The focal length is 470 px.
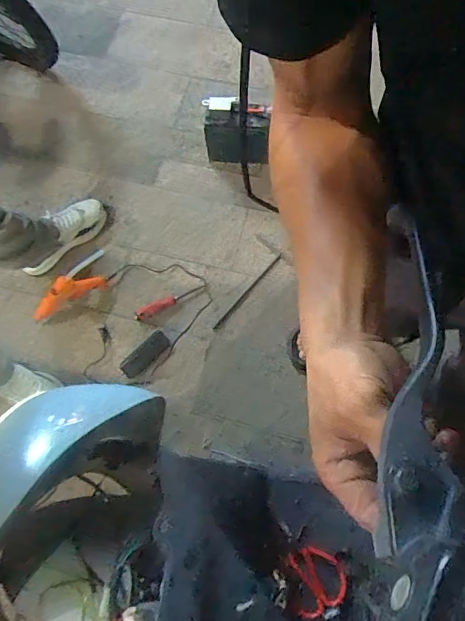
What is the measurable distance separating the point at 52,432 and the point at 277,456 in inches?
23.31

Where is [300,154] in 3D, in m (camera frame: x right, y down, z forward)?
(0.052, -0.119, 0.355)

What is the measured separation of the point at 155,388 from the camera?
115.3 cm

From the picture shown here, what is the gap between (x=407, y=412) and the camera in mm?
219

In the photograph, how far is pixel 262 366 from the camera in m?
1.191

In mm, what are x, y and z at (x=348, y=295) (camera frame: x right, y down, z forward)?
(79, -10, 317)

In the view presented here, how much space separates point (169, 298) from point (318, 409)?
962mm

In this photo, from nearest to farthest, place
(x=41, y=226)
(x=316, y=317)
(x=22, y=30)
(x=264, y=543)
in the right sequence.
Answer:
1. (x=316, y=317)
2. (x=264, y=543)
3. (x=41, y=226)
4. (x=22, y=30)

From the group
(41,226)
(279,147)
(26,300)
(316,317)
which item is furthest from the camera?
(26,300)

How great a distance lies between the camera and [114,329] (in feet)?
3.872

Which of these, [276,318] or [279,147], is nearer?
[279,147]

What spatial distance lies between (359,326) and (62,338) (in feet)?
3.201

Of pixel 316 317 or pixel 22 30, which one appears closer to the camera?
pixel 316 317

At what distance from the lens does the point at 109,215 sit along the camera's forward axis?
1.264m

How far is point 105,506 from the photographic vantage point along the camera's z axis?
2.585 ft

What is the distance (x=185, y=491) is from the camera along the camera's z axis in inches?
31.53

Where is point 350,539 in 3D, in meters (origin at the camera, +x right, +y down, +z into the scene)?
(0.203, 0.393, 0.802)

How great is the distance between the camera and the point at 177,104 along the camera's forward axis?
1.403 meters

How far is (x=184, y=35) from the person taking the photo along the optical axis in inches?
58.40

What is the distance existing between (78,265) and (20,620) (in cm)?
72.5

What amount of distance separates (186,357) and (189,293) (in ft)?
0.557

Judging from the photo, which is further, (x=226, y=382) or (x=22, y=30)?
(x=22, y=30)

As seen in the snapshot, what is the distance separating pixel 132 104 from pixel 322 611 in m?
1.360
